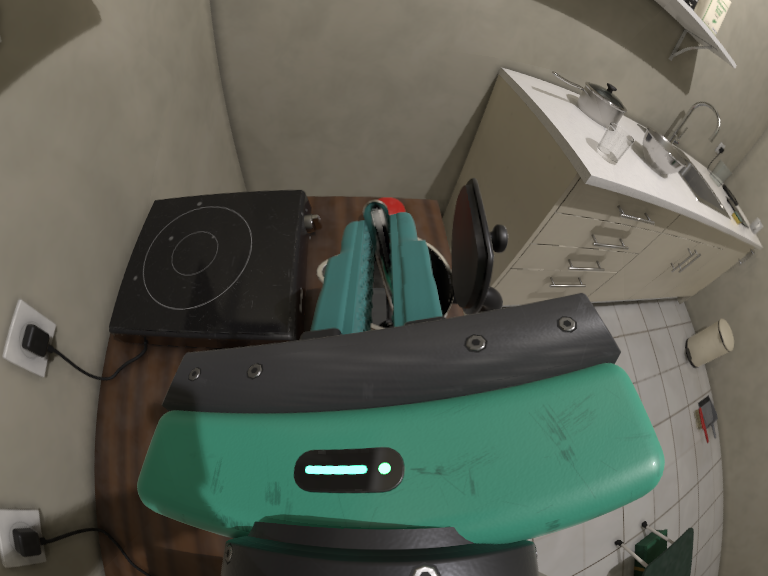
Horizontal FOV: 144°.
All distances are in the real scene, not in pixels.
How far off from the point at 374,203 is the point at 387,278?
0.138 feet

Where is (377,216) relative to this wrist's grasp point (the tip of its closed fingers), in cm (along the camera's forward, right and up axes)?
(-0.9, -0.2, 0.7)

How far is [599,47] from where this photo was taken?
2.285ft

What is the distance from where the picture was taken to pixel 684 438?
44.12 inches

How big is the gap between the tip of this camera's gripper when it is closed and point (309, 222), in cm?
39.2

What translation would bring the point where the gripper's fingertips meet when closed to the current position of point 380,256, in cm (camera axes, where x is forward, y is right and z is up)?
(0.5, -0.1, -1.1)

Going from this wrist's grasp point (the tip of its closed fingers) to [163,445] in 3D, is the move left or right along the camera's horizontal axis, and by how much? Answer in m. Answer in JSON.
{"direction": "left", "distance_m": 0.050}

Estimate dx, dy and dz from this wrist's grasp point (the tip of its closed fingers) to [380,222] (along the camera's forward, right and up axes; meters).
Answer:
(-0.006, -0.001, 0.005)

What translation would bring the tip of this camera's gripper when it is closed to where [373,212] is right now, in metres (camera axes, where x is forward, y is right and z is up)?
(-0.010, -0.004, 0.009)

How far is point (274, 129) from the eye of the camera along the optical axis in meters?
1.036

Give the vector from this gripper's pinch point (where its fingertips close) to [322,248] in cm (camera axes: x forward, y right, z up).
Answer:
(39.7, -11.1, 4.5)

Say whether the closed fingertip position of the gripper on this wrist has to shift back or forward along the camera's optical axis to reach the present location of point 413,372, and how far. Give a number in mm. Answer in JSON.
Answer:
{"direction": "back", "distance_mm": 93}

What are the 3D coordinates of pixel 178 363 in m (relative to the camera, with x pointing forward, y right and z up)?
(0.407, -0.332, -0.122)

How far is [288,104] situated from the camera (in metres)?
0.949

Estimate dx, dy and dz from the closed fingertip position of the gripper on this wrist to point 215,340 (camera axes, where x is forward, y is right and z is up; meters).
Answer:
(0.239, -0.241, -0.102)

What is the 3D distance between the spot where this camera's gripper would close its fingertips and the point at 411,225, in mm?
24

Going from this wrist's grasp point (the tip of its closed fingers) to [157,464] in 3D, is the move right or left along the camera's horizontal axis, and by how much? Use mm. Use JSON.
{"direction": "left", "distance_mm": 50}

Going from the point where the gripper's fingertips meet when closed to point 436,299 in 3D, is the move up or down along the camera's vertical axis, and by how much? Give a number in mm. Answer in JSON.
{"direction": "down", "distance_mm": 30}
